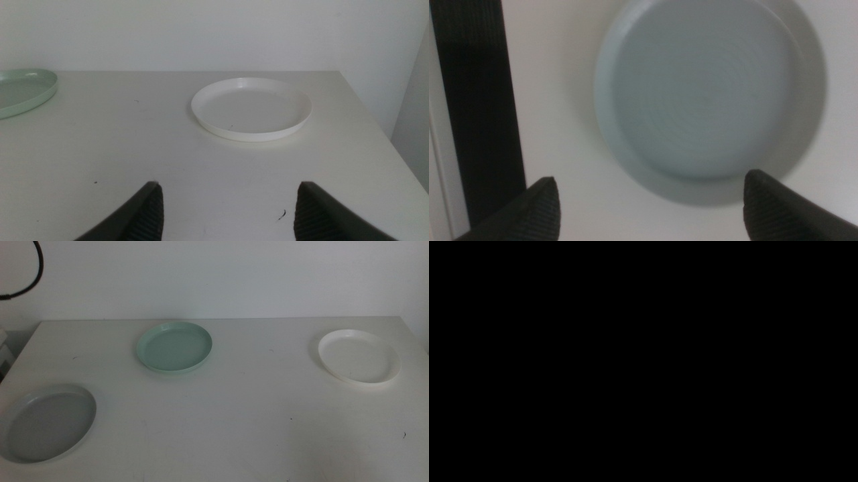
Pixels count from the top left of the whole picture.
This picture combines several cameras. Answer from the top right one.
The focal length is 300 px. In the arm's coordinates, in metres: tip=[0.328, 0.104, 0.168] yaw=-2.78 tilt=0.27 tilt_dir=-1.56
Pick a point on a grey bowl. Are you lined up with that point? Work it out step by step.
Grey bowl: at (711, 94)
Spot straight below the gripper: (633, 139)
Gap right in the image ≈ 0.066 m
Gap up in the image ≈ 0.037 m
Image right, in the arm's axes = (cos(yaw), sin(yaw)) = (cos(-2.78), sin(-2.78)) = (-0.935, -0.354)
Image up, in the arm's axes = (-sin(yaw), cos(yaw)) = (0.354, -0.935)
Move = gap right × image right + gap up × image up = 0.066 × (-0.935, -0.354) + 0.037 × (0.354, -0.935) = (-0.049, -0.058) m
New position = tip + move = (0.328, 0.104) + (-0.049, -0.058) = (0.279, 0.046) m
Length of the move = √((-0.049)² + (-0.058)²) = 0.076 m
Lined up (within 0.02 m)? 0.076 ≥ 0.02, so no
